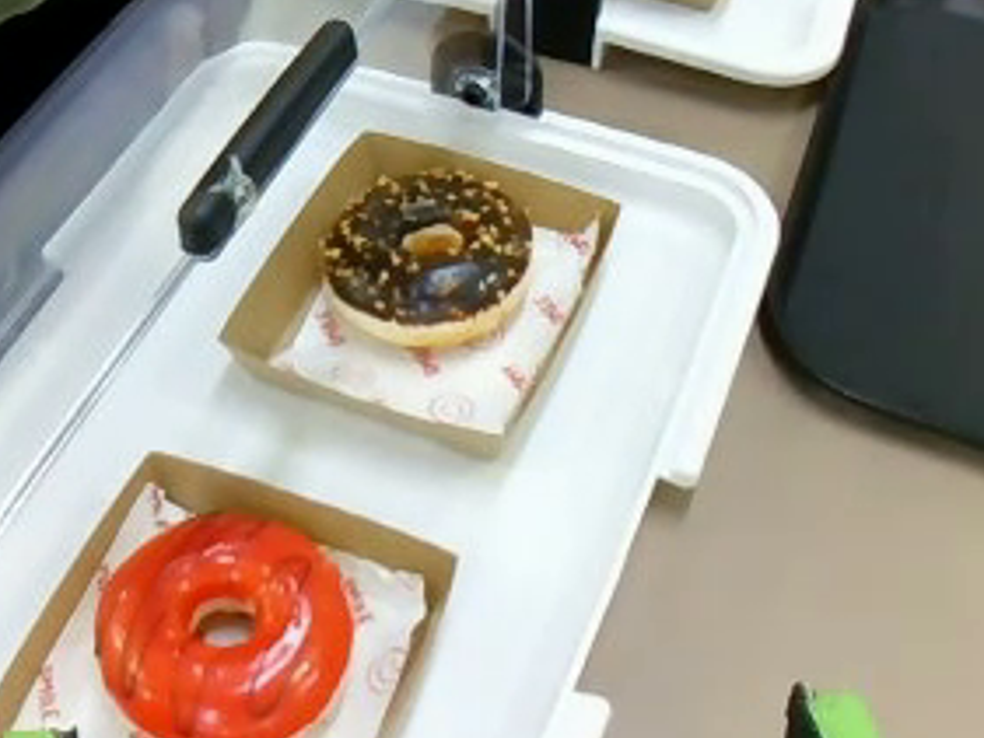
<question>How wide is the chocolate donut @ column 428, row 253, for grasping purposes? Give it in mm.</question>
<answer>90 millimetres</answer>
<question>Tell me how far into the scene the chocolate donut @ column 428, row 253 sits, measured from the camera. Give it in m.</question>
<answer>0.552 metres</answer>
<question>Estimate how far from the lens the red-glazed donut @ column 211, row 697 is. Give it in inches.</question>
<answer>16.5 inches</answer>
